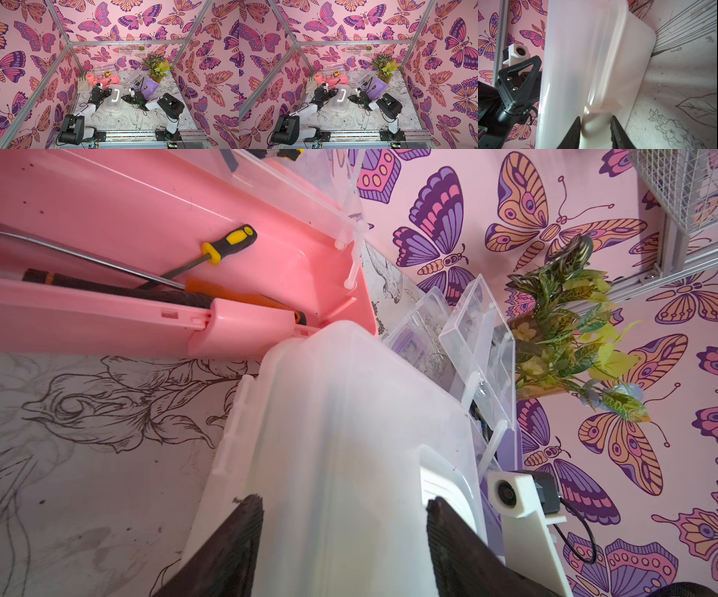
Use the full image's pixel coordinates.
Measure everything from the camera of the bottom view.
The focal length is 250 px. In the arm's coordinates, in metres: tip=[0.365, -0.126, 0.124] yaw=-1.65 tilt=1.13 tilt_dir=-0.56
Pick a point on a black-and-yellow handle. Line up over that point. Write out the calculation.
Black-and-yellow handle: at (229, 240)
Where the gripper would land: (225, 506)
Error right in the image ≈ -0.044 m
Error up in the image ≈ 0.200 m
Image right, in the arm's axes = (cos(yaw), sin(yaw)) = (cos(-1.65), sin(-1.65)) = (-0.079, -0.997)
Image up, in the arm's axes = (-sin(yaw), cos(yaw)) = (0.997, -0.079)
Move = error right × image right + error up × image up = -0.044 × (-0.079, -0.997) + 0.200 × (0.997, -0.079) = (0.203, 0.028) m
New position = tip + move = (0.365, -0.126) + (0.203, 0.028) = (0.568, -0.098) m
Distance to move = √(0.203² + 0.028²) = 0.205 m
Lined up to begin with (within 0.02 m)? 0.205 ≥ 0.02, so no
